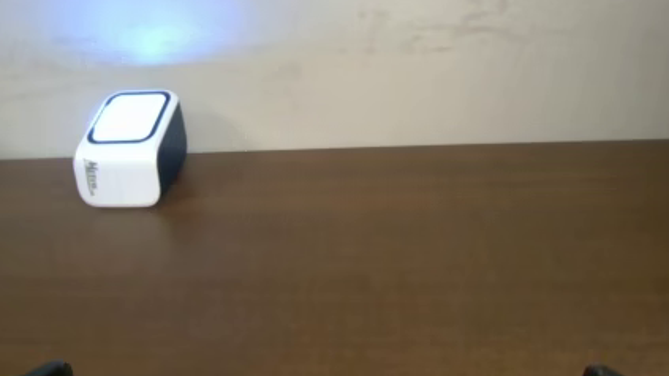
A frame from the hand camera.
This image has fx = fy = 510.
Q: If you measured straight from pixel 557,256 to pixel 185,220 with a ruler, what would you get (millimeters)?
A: ~337 mm
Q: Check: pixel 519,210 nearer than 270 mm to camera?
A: No
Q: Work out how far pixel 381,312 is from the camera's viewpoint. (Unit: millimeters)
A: ~365 mm
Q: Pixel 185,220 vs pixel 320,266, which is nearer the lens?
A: Pixel 320,266
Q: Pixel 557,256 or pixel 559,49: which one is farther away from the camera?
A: Pixel 559,49
